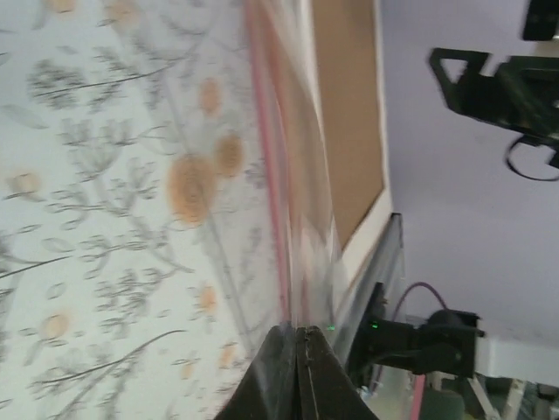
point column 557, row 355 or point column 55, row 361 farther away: Point column 557, row 355
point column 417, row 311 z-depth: 875 millimeters
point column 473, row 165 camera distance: 672 millimeters
